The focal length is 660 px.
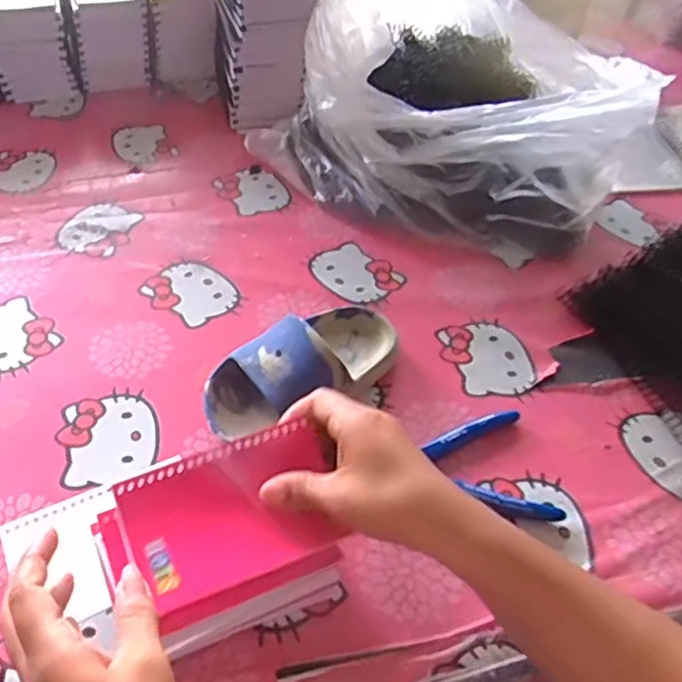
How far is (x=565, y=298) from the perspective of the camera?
2.117 feet

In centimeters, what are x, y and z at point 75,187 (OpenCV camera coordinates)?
(-28.6, -16.5, 66.7)

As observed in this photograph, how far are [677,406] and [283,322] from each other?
32.1 centimetres

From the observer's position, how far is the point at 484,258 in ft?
2.20

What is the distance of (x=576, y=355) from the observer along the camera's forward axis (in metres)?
0.61

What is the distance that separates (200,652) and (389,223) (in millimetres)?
430

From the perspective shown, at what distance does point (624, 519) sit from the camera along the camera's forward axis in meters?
0.51

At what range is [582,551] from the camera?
1.590ft

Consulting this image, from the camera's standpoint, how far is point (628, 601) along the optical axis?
392 millimetres

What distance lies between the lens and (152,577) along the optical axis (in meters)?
0.38

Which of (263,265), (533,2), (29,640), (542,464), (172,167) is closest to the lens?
(29,640)

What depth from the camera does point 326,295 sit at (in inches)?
24.13

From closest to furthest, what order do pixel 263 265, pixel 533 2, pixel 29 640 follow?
1. pixel 29 640
2. pixel 263 265
3. pixel 533 2

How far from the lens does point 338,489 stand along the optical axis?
1.277ft

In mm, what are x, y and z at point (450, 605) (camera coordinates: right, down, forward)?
(65, 164, 448)

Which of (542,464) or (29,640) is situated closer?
(29,640)

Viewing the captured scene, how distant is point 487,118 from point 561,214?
0.12 meters

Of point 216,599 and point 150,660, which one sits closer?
point 150,660

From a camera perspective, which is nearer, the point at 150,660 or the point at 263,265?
the point at 150,660

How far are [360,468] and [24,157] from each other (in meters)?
0.55

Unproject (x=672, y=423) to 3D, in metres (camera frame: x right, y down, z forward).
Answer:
(0.251, 0.061, 0.567)

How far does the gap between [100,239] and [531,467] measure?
432 mm

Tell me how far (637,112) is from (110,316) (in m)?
0.55
